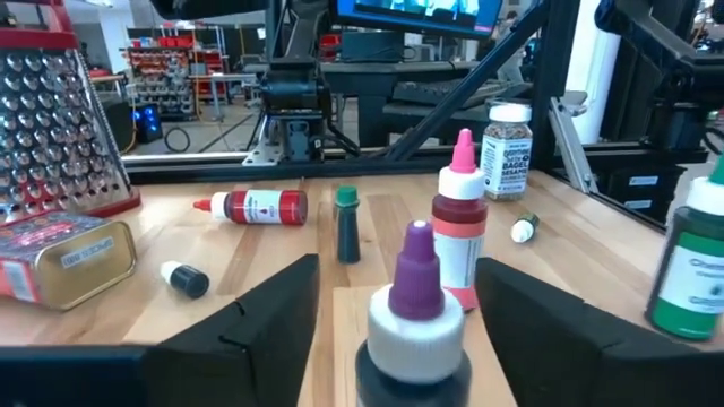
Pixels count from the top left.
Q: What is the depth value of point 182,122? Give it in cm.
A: Roughly 447.4 centimetres from the viewpoint.
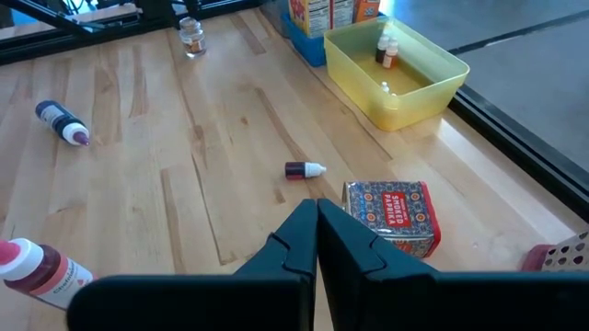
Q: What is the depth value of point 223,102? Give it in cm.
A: Roughly 46.5 centimetres from the viewpoint.
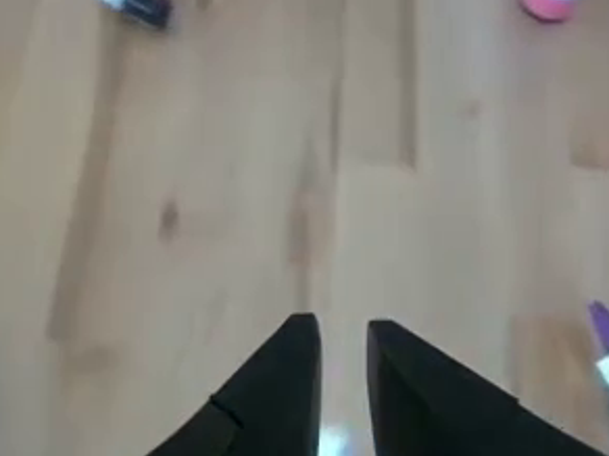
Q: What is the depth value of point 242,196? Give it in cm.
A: Roughly 35.1 centimetres from the viewpoint.
